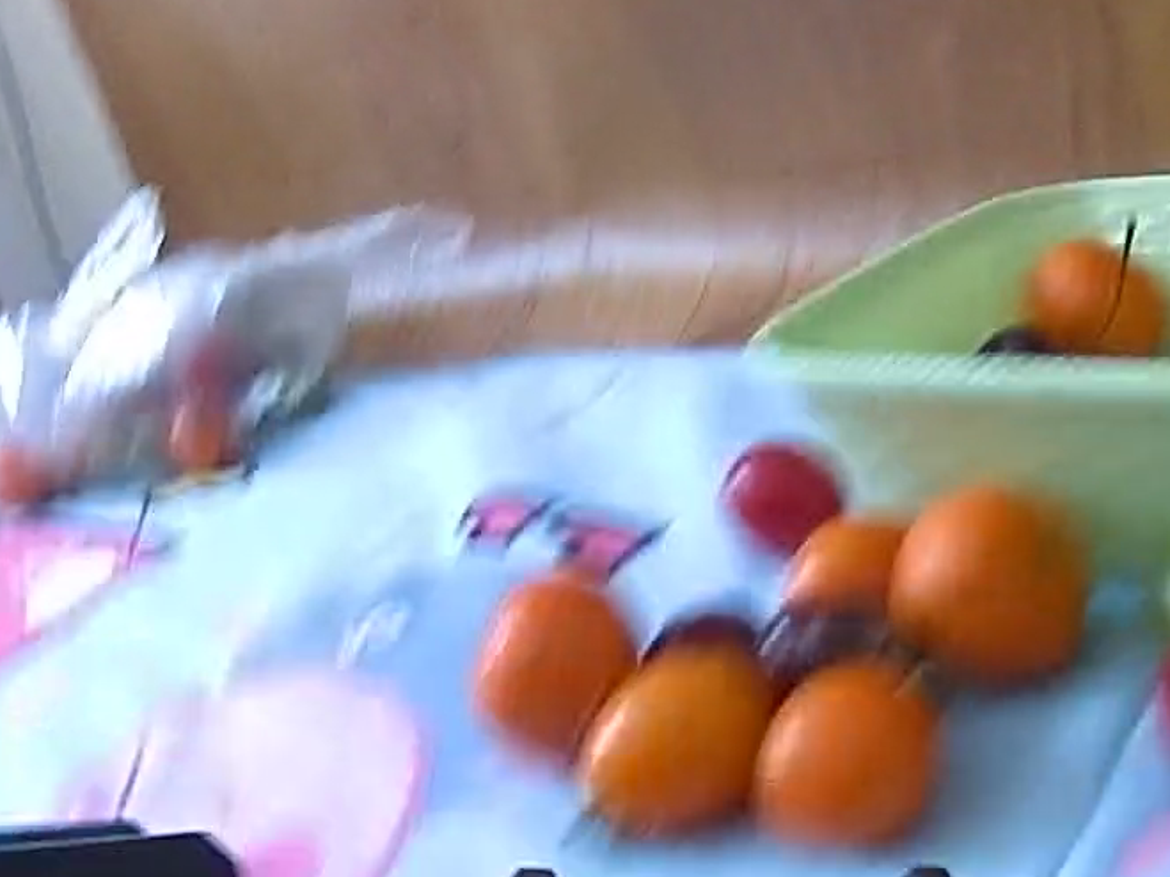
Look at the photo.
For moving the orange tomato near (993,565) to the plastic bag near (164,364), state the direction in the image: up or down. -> up
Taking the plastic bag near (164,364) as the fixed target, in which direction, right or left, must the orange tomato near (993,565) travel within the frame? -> left
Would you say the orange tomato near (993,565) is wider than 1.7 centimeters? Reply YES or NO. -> YES
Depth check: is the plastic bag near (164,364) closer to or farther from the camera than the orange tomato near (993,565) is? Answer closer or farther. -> farther
